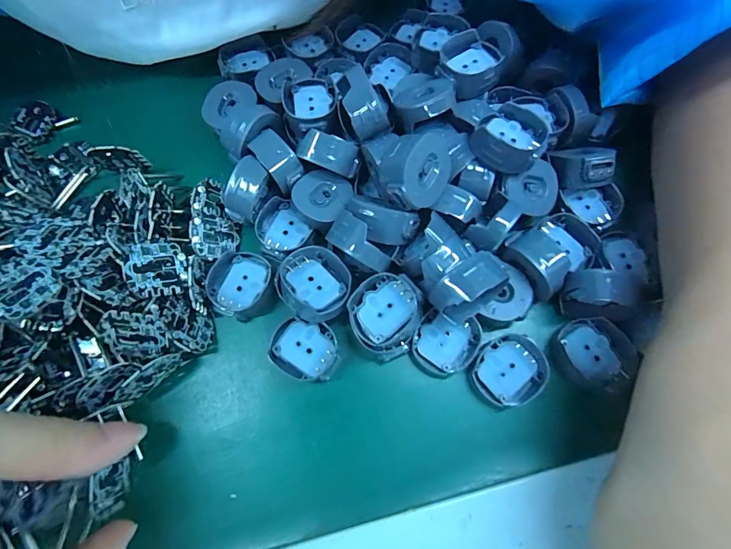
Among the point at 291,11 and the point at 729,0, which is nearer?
the point at 729,0

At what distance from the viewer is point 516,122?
161mm

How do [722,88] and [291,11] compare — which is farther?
[291,11]

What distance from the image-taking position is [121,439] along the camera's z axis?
0.427 ft

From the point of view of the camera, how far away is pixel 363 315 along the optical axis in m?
0.154

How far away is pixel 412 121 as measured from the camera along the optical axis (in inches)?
6.31

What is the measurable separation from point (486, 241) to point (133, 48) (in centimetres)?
18.7

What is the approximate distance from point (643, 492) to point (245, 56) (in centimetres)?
24.3

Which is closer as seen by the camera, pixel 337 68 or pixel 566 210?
pixel 566 210

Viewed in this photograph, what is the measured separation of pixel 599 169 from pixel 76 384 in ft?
0.722

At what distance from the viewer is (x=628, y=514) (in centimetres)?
11.2

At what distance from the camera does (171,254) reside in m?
0.152

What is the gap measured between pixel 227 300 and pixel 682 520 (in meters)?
0.162

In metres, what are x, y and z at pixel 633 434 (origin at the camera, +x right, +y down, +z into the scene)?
(0.079, 0.047, 0.114)

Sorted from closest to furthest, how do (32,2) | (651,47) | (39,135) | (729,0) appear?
(729,0), (651,47), (32,2), (39,135)

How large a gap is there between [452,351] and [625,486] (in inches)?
2.62

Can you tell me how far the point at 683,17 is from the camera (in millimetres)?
125

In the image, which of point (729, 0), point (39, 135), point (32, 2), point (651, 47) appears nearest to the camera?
point (729, 0)

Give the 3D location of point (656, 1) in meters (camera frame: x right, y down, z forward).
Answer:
(0.099, -0.093, 0.130)

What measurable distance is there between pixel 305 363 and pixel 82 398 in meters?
0.079

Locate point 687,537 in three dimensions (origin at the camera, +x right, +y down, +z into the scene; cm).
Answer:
(8.2, 6.6, 9.9)

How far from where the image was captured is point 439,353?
0.157 m

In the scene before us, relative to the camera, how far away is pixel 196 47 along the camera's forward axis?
0.612ft
